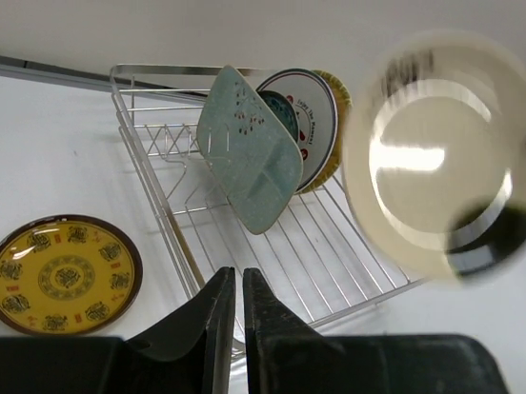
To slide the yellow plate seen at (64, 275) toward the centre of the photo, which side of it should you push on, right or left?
left
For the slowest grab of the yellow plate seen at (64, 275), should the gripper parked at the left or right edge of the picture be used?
right
